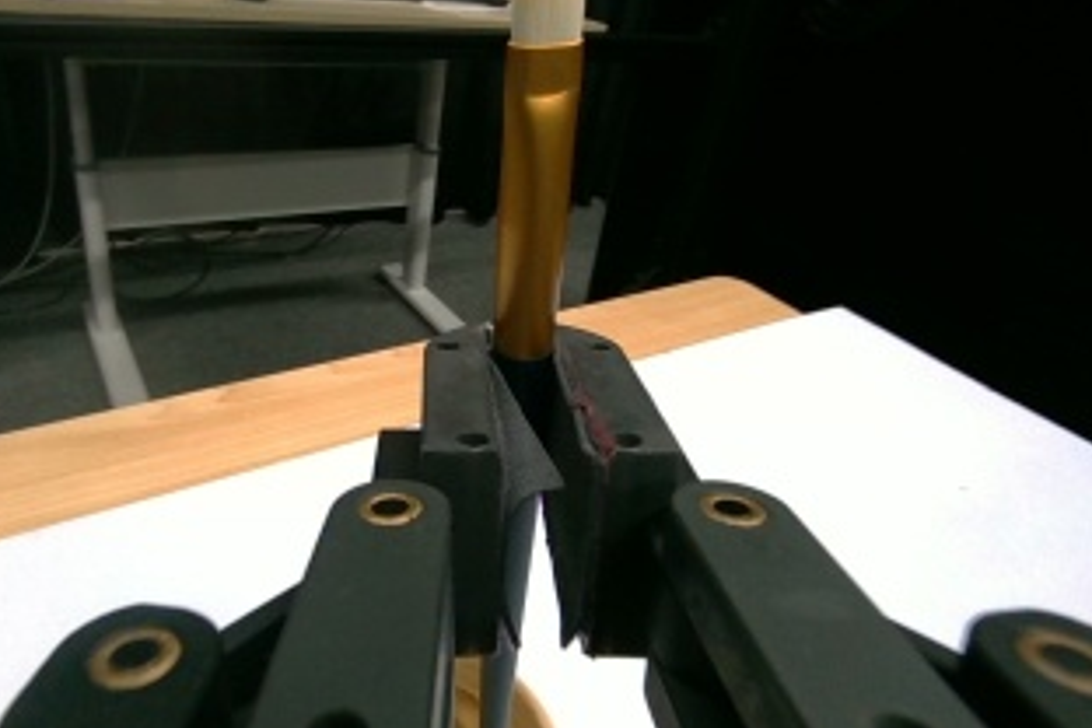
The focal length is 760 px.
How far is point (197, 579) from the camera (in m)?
0.310
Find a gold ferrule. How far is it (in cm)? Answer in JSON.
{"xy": [540, 78], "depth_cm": 8.8}
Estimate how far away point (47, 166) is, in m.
1.609
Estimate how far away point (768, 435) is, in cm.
44.4
